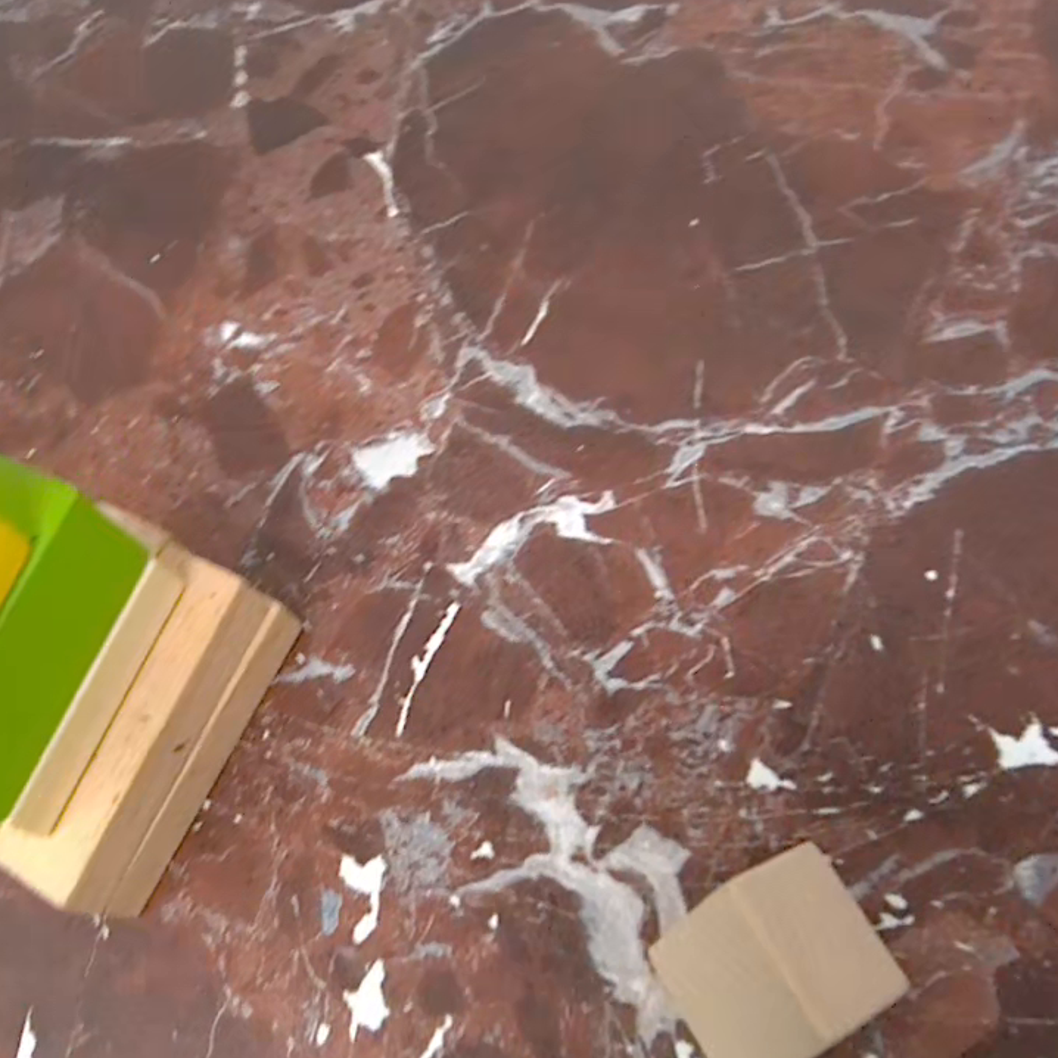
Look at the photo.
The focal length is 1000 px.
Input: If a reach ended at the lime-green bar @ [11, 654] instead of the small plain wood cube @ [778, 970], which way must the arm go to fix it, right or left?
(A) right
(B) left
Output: A
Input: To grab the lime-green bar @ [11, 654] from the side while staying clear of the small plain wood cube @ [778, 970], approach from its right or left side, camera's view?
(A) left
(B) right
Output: A
